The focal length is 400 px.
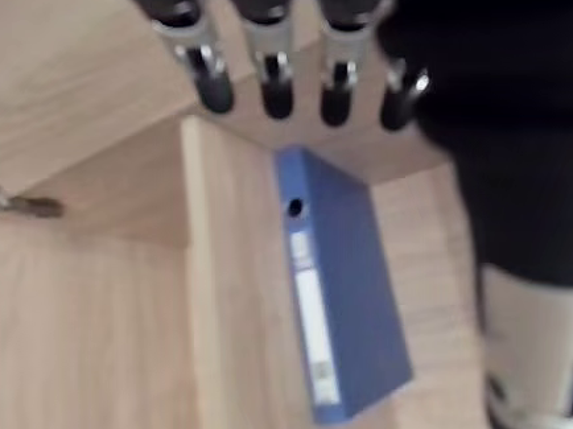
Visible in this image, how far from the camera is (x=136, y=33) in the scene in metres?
0.264

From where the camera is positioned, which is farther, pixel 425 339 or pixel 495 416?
pixel 425 339

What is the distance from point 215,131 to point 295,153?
0.099 m

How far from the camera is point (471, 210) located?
6.4 cm

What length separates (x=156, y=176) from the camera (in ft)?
1.472

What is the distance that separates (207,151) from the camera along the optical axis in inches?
14.09

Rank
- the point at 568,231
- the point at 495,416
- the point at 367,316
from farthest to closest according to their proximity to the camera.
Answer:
the point at 367,316 > the point at 495,416 > the point at 568,231

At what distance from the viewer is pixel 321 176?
466mm

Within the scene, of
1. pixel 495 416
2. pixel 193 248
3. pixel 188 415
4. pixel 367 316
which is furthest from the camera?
pixel 188 415

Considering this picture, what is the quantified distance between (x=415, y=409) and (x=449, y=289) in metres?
0.169

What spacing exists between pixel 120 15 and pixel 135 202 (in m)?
0.300

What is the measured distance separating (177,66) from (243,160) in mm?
125

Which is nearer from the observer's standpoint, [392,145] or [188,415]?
[392,145]

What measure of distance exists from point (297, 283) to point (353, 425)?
18.6 centimetres

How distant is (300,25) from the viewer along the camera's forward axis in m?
0.257

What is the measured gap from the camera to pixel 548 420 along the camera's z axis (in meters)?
0.088

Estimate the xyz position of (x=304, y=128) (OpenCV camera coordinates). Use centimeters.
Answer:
(1.8, -8.5, 39.0)

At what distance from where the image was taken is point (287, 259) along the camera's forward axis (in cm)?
42.2

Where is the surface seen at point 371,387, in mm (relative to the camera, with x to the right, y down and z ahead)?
(95, 192, 441)

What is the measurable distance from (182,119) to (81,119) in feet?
0.258

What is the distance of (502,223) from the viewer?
0.181 ft

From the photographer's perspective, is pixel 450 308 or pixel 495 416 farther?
pixel 450 308

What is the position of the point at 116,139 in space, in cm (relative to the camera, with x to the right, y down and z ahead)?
(-14.7, -6.7, 36.9)
